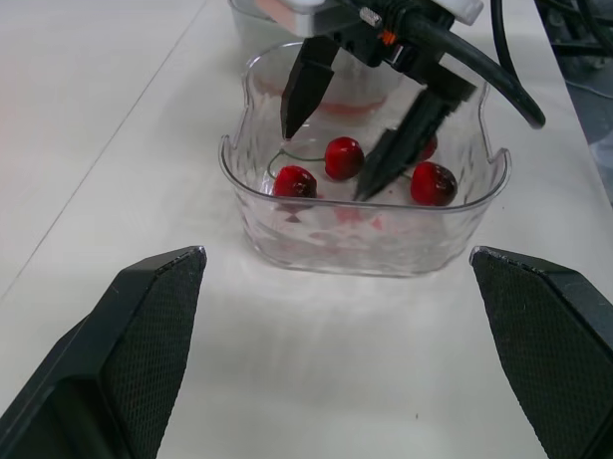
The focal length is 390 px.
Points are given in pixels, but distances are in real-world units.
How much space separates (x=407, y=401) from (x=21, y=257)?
0.861 ft

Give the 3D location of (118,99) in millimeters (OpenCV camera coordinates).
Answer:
(-180, -125, 371)

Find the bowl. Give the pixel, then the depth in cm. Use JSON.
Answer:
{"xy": [362, 245], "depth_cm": 23.6}

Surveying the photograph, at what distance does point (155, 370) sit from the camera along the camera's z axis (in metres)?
0.069

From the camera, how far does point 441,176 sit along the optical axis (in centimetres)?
25.2

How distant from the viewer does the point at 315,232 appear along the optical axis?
226 mm

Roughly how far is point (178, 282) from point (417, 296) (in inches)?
7.08

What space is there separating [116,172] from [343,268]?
197 millimetres

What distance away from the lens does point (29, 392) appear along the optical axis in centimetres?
5.5

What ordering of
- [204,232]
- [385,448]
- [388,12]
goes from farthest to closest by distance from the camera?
[204,232] > [385,448] > [388,12]

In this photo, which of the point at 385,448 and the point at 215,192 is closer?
the point at 385,448

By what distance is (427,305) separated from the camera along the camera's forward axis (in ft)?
0.756

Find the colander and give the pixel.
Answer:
(254, 31)

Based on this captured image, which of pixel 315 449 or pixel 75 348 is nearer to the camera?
pixel 75 348

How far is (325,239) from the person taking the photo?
23.2 centimetres

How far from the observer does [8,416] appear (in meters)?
0.053

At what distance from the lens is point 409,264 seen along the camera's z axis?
24.5cm

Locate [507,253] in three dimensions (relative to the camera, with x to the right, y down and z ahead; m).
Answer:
(0.047, 0.006, 0.091)

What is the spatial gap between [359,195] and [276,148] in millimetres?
90
